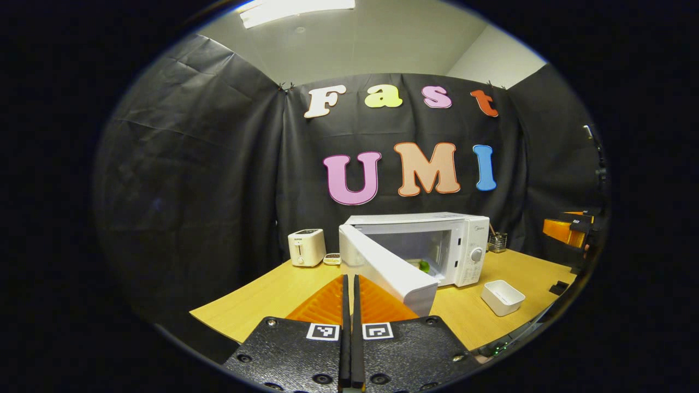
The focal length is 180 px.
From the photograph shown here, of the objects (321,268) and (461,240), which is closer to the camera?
(461,240)

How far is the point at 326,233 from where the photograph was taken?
89.9 cm

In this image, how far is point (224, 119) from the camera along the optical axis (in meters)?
0.533

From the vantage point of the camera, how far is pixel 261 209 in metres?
0.798

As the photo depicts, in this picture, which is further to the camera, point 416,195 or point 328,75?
point 328,75

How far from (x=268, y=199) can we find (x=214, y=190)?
1.173ft

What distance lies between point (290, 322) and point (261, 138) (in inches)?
38.16

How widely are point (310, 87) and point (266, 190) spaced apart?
90.5 cm

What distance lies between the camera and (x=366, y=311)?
8.7 centimetres

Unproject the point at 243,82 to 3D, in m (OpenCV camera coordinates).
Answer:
(-0.548, -0.700, 0.589)

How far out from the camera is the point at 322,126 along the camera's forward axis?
3.015 ft

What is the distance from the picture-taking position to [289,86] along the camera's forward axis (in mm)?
1035

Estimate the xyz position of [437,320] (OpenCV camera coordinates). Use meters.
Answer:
(0.047, 0.072, 0.061)

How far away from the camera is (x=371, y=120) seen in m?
0.853

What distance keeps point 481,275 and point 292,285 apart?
61.3 centimetres

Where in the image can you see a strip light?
[295,8]

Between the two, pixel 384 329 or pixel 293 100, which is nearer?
pixel 384 329

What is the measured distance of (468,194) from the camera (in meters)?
0.746
